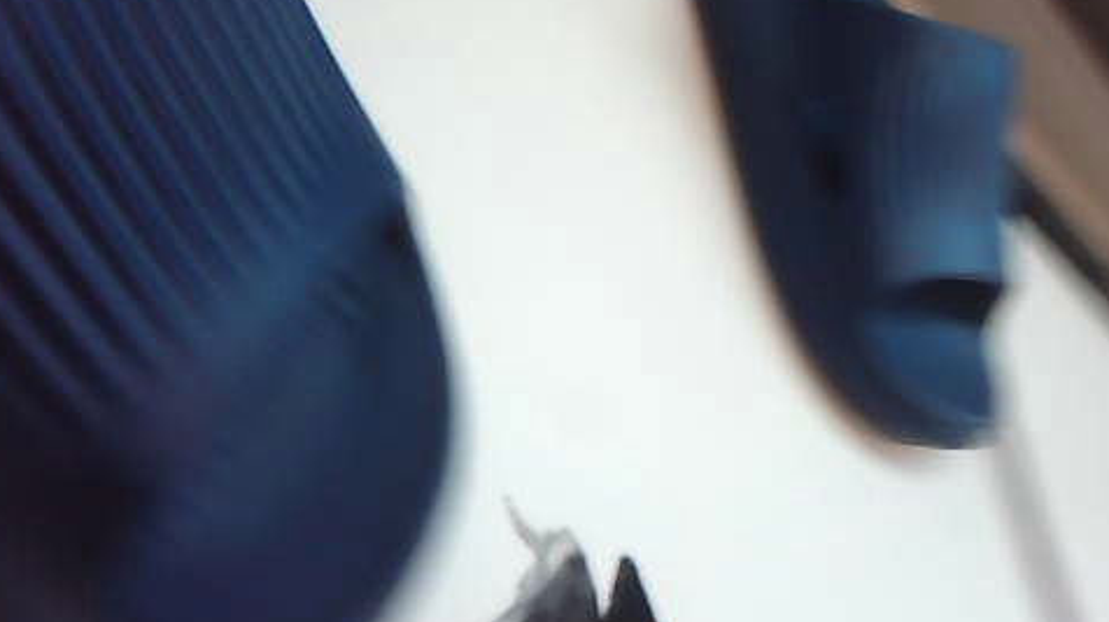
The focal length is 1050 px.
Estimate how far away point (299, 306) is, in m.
0.177
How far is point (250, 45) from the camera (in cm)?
17.4
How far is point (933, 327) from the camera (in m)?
0.390
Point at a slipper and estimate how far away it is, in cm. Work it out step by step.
Pixel: (867, 110)
Edge pixels: (731, 141), (1013, 66)
Size in pixels = sqrt((1013 - 731)**2 + (141 - 66)**2) = 292 px
Physical size ~ 11.1 cm
Depth = focal length * physical size / size in pixels = 1050 * 11.1 / 292 = 39.9 cm
